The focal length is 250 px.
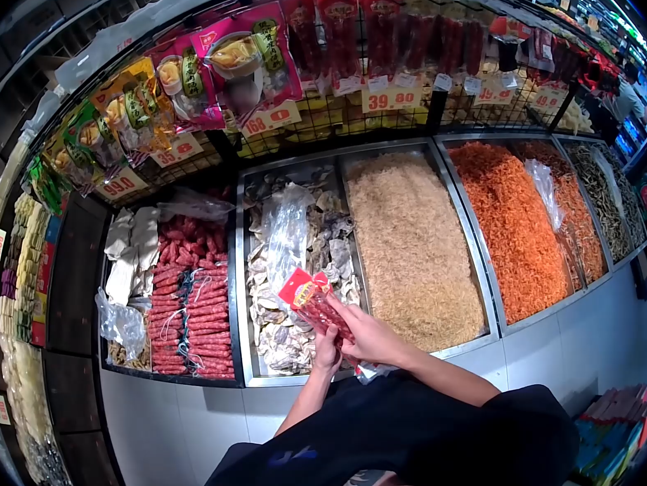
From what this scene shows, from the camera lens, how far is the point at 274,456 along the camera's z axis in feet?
0.808

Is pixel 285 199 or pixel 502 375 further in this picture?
pixel 502 375

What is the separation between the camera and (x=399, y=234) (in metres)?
0.712

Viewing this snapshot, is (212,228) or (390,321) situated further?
(212,228)

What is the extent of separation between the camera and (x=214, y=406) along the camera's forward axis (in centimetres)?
148.6

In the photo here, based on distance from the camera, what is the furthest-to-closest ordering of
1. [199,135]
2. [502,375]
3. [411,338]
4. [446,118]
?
1. [502,375]
2. [446,118]
3. [199,135]
4. [411,338]

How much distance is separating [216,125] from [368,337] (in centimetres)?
51.5

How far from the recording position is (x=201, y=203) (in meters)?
0.871

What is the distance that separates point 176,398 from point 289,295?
77.98 inches

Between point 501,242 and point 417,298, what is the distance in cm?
36.9

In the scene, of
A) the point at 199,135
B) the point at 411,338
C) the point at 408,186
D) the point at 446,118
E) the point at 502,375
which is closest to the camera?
the point at 411,338

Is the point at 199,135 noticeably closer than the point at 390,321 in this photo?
No

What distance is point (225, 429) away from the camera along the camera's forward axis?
1.415 meters

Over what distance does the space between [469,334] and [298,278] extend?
55.5 cm

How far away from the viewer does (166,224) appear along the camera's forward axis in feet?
2.998

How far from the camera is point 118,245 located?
91.6 centimetres

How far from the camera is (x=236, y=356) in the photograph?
2.328 feet

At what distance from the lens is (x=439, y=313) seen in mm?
630

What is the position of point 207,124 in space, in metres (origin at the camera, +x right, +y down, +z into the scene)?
(-0.248, -0.255, 0.459)

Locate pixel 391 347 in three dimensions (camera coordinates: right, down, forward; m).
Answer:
(0.118, 0.179, 0.400)

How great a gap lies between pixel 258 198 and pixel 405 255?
522mm

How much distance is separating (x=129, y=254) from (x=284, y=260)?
79.3 cm

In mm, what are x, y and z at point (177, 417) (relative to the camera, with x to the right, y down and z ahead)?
(-1294, 1547, 1576)
